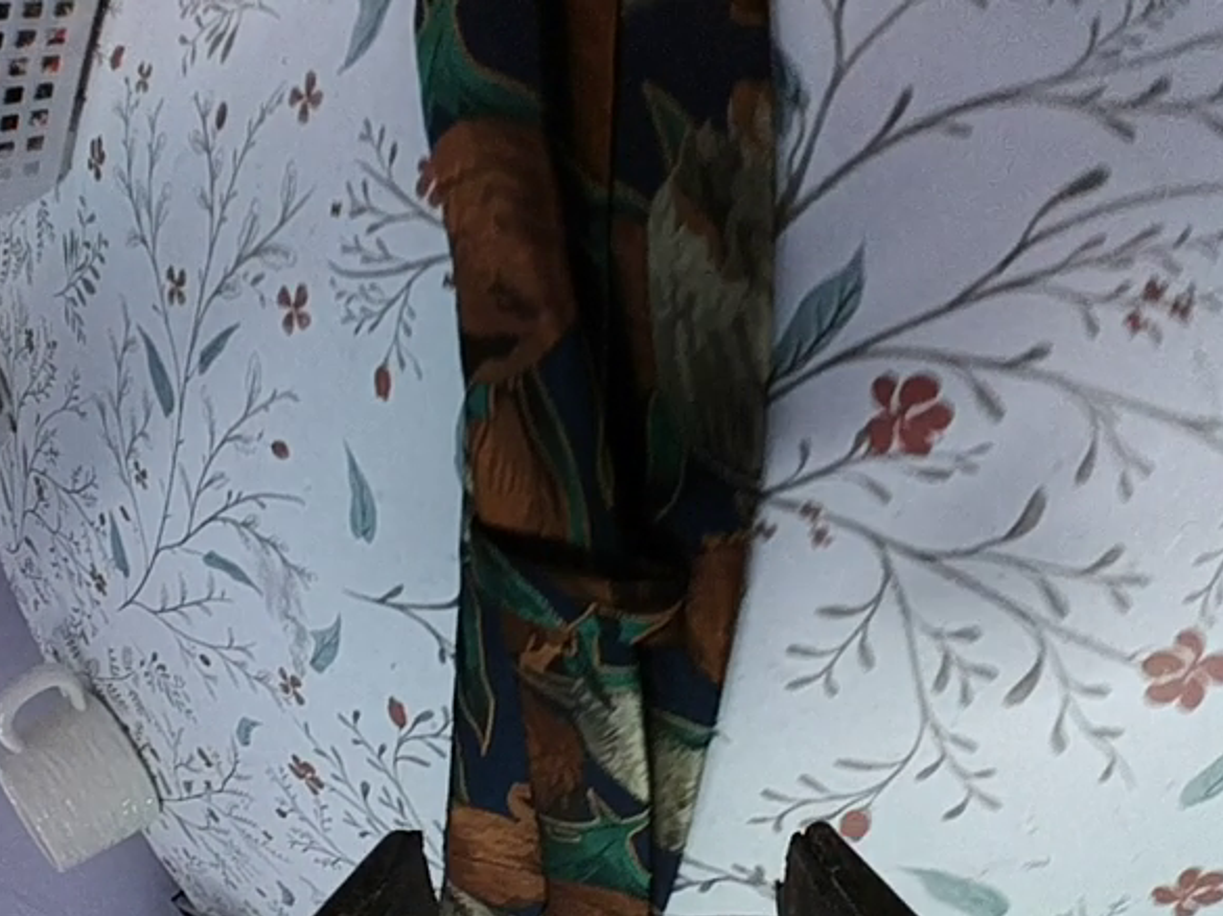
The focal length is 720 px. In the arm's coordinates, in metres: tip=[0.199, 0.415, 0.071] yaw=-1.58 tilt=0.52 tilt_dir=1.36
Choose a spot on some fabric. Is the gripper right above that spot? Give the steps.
Fabric: at (598, 168)
Where the gripper would land: (732, 685)
Gap right in the picture ≈ -0.025 m
Gap up in the picture ≈ 0.096 m
Picture right, in the arm's axes = (cos(yaw), sin(yaw)) = (cos(-1.58), sin(-1.58)) = (-0.009, -1.000)
Picture up, in the arm's axes = (-sin(yaw), cos(yaw)) = (1.000, -0.009)
Move = gap right × picture right + gap up × picture up = -0.025 × (-0.009, -1.000) + 0.096 × (1.000, -0.009) = (0.096, 0.024) m
New position = tip + move = (0.199, 0.415) + (0.096, 0.024) = (0.295, 0.439) m
Length of the move = √(0.096² + 0.024²) = 0.099 m
Lined up (within 0.02 m)? 0.099 ≥ 0.02, so no
